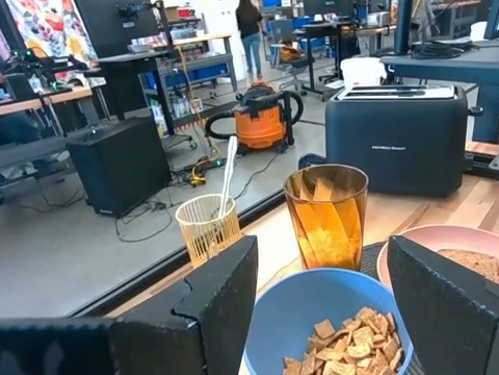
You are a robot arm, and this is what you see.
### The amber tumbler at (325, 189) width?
approx. 0.078 meters

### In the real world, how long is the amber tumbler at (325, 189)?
approx. 0.116 meters

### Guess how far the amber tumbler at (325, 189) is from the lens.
approx. 0.403 meters

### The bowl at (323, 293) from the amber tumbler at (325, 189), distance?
approx. 0.119 meters

